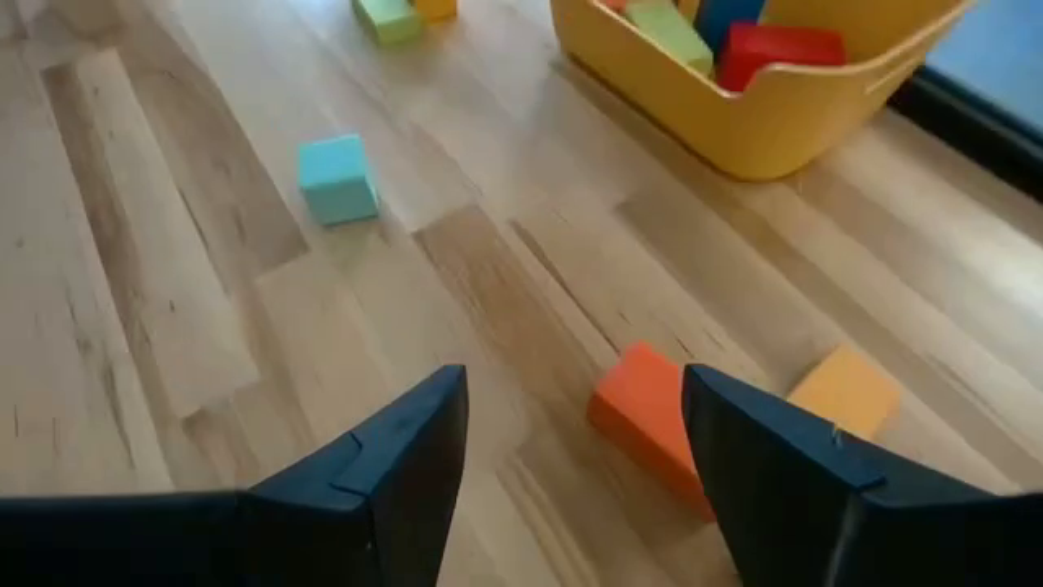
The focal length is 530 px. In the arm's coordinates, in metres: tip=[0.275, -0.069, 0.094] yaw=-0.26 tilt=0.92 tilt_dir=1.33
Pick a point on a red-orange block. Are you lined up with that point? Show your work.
Red-orange block: pixel (646, 414)
Spot straight below the gripper: (568, 493)
Error right in the picture ≈ 0.027 m
Error up in the picture ≈ 0.020 m
Picture right, in the arm's axes = (cos(yaw), sin(yaw)) = (cos(-0.26), sin(-0.26)) = (0.966, -0.257)
Picture up, in the arm's axes = (-sin(yaw), cos(yaw)) = (0.257, 0.966)
Move = error right × picture right + error up × picture up = 0.027 × (0.966, -0.257) + 0.020 × (0.257, 0.966) = (0.031, 0.012) m
New position = tip + move = (0.275, -0.069) + (0.031, 0.012) = (0.306, -0.057) m
Length of the move = √(0.031² + 0.012²) = 0.033 m
Lined up (within 0.02 m)? 0.033 ≥ 0.02, so no
